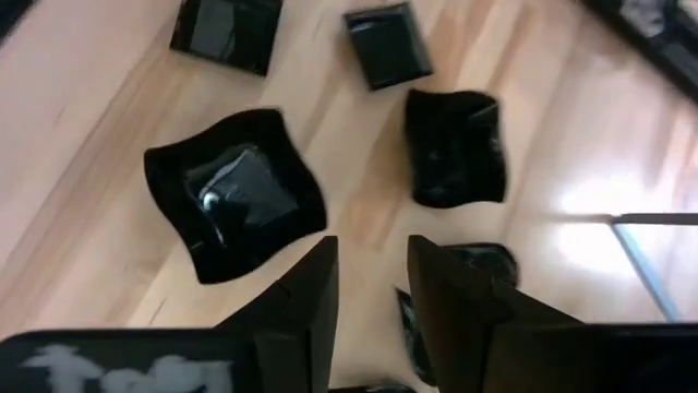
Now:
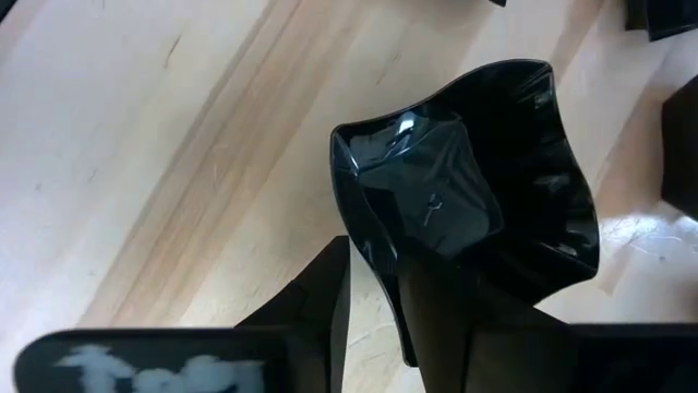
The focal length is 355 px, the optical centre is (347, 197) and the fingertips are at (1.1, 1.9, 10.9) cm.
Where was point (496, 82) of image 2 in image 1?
[251, 122]
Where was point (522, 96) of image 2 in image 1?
[269, 132]
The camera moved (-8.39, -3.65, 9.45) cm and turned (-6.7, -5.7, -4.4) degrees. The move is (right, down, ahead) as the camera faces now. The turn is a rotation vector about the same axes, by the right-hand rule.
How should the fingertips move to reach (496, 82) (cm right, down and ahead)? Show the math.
In image 1: (251, 122)
Lens distortion: small
Corrected for the turn = (251, 122) rotated by (6.7, 5.7, 4.4) degrees = (293, 73)
Shift in x = 293 - 496 = -203 px
Pixels from centre = 293 - 347 = -54 px
Depth = (focal length × move right - pixels from centre × move ahead) / shift = (355 × (-8.39) - (-54) × 9.45) / (-203) = (-2978.45 - (-510.3)) / (-203) = -2468.15 / (-203) = 12.2 cm
Right of the camera = (x - centre x) × depth / focal length = (496 - 347) × 12.2 / 355 = 5.1 cm
Down from the camera = (y - centre y) × depth / focal length = (82 - 197) × 12.2 / 355 = -4.0 cm
From the fingertips = (right, down, depth) - fingertips = (5.1, -4.0, 12.2) - (1.1, 1.9, 10.9) = (4.0, -5.9, 1.3) cm
Between the fingers? no
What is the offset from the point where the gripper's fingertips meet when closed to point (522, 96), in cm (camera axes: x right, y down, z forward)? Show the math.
In image 1: (269, 132)
Lens distortion: small
Corrected for the turn = (269, 132) rotated by (6.7, 5.7, 4.4) degrees = (310, 85)
Shift in x = 310 - 522 = -212 px
Pixels from centre = 310 - 347 = -37 px
Depth = (focal length × move right - pixels from centre × move ahead) / shift = (355 × (-8.39) - (-37) × 9.45) / (-212) = (-2978.45 - (-349.65)) / (-212) = -2628.8 / (-212) = 12.4 cm
Right of the camera = (x - centre x) × depth / focal length = (522 - 347) × 12.4 / 355 = 6.1 cm
Down from the camera = (y - centre y) × depth / focal length = (96 - 197) × 12.4 / 355 = -3.5 cm
From the fingertips = (right, down, depth) - fingertips = (6.1, -3.5, 12.4) - (1.1, 1.9, 10.9) = (5.0, -5.4, 1.5) cm
Between the fingers? no
